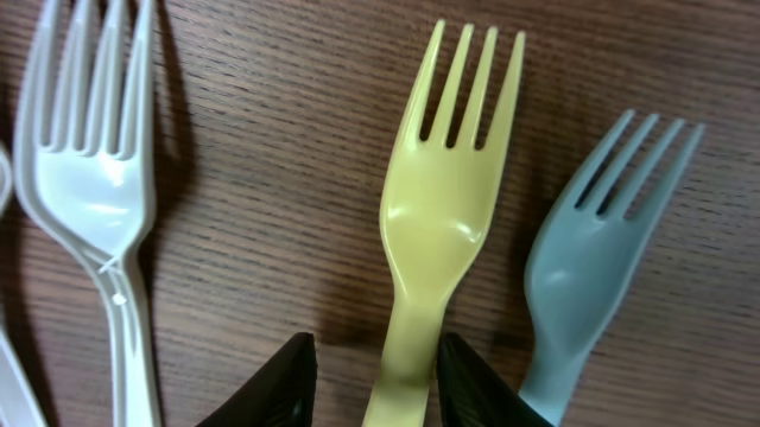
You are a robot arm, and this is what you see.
Which direction, left or right, aligns the end effector with the white plastic fork located at (83, 161)? Answer in a sentence.
Answer:
The white plastic fork located at (83, 161) lies to the gripper's left.
Camera-to-white plastic fork located at (83, 161) range, in centimeters? Answer in a sentence.
Answer:
The white plastic fork located at (83, 161) lies at roughly 8 centimetres from the camera.
which way in the cam pic up or down so the jaws face the white plastic fork located at (83, 161)
Answer in a sentence.
Answer:
In the wrist camera image, pointing straight at the white plastic fork located at (83, 161) requires the gripper to move up.
